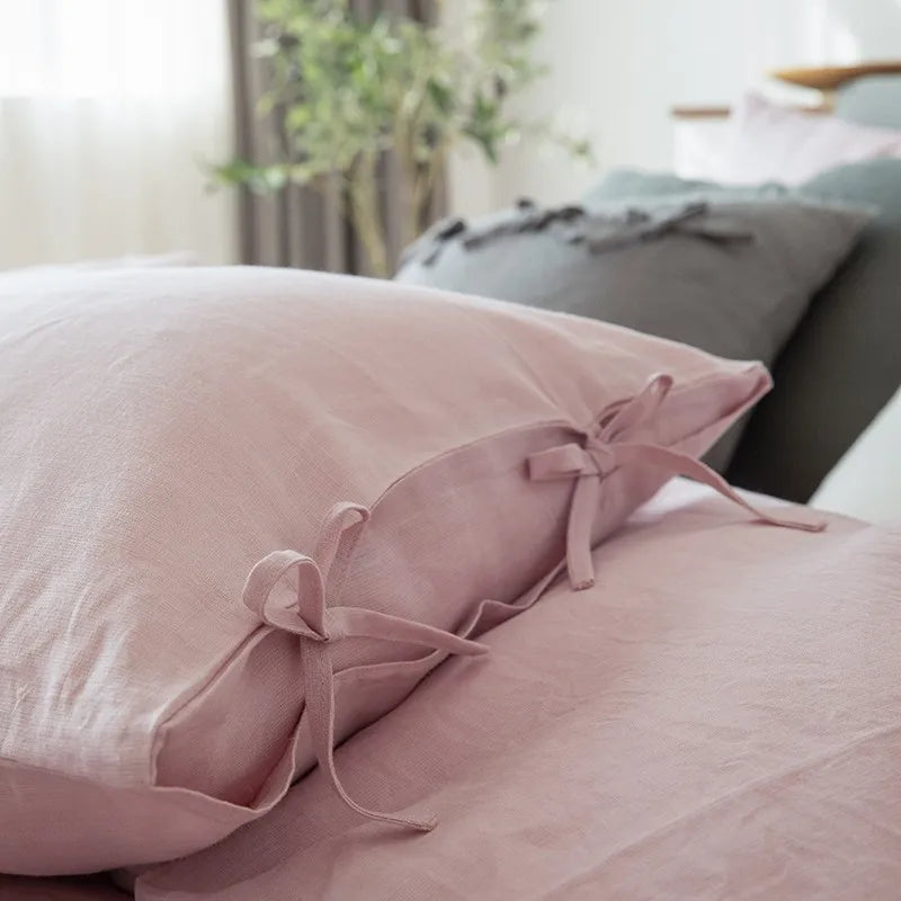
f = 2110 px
Depth comparison between the gray linen pillow located at [652, 265] and the point at [688, 387]: which is farther?

The gray linen pillow located at [652, 265]

Depth comparison between the point at [427, 374] and the point at [79, 627]: which is farther?

The point at [427, 374]

Tell me how far it is between the point at [79, 627] and the gray linen pillow located at [652, 265]. A rough figure will do.

108 centimeters

